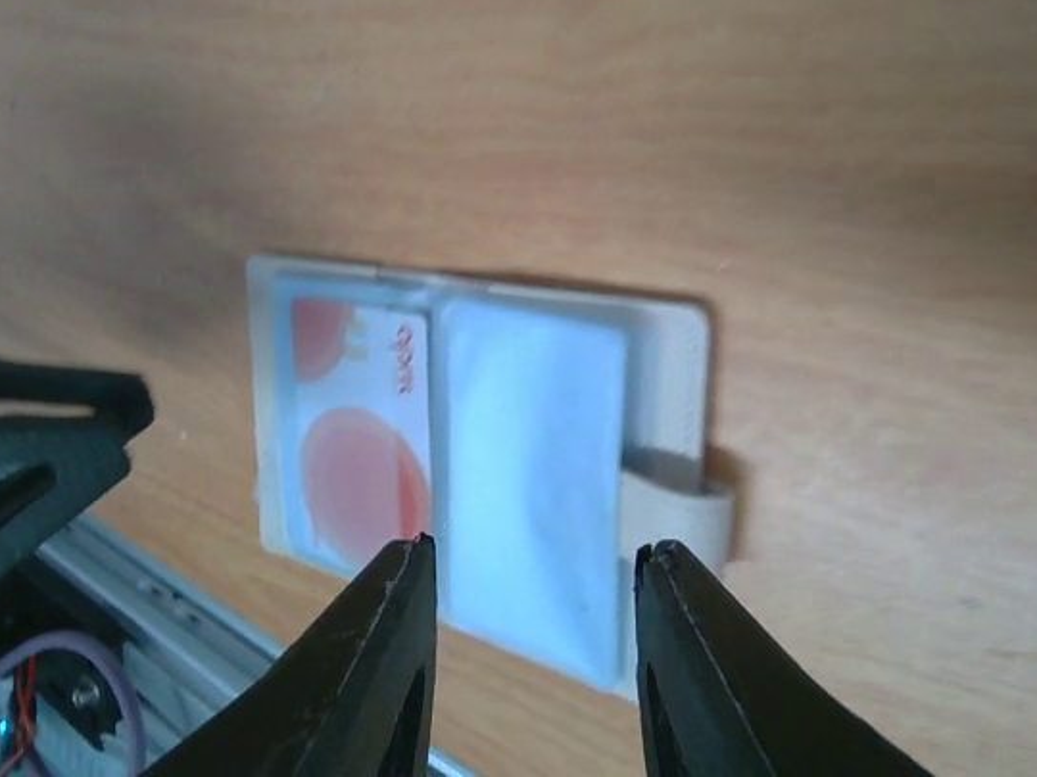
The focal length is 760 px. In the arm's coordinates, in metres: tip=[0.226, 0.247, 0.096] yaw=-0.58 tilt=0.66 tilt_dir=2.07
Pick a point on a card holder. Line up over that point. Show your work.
Card holder: pixel (555, 442)
Spot straight below the gripper: (759, 413)
Error right in the image ≈ -0.047 m
Error up in the image ≈ -0.013 m
Image right, in the arm's axes = (cos(yaw), sin(yaw)) = (cos(-0.58), sin(-0.58)) = (0.836, -0.548)
Image up, in the arm's axes = (-sin(yaw), cos(yaw)) = (0.548, 0.836)
Move = error right · image right + error up · image up = -0.047 · (0.836, -0.548) + (-0.013) · (0.548, 0.836) = (-0.046, 0.015) m
Target = tip + move = (0.226, 0.247) + (-0.046, 0.015) = (0.180, 0.262) m
Distance to move = √((-0.046)² + 0.015²) = 0.048 m
Lined up already (within 0.02 m)? 0.048 ≥ 0.02, so no
